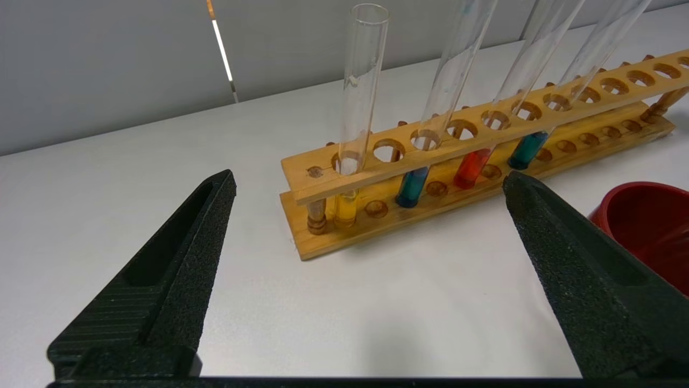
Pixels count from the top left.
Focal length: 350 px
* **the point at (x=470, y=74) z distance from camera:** 44 cm
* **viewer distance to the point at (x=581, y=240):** 9 cm
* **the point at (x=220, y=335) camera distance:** 25 cm
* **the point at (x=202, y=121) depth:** 39 cm
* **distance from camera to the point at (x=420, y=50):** 45 cm
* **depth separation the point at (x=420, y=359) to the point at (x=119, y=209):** 7 cm
